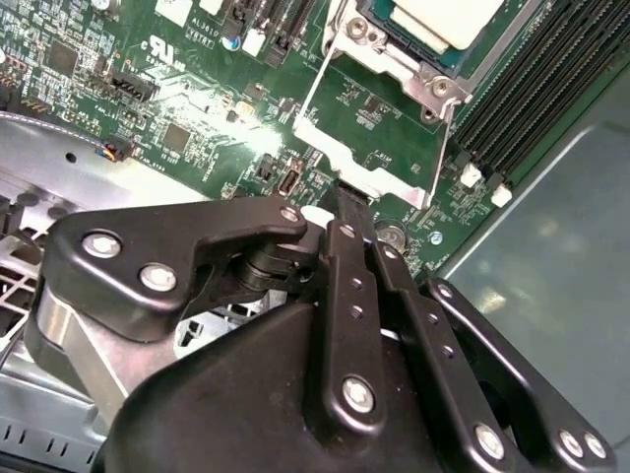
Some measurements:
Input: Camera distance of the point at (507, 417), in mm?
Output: 99
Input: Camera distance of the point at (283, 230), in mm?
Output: 111
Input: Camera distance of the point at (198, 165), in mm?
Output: 200
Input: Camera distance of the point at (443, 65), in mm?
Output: 172
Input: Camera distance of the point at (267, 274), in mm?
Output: 114
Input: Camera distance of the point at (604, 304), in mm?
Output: 138
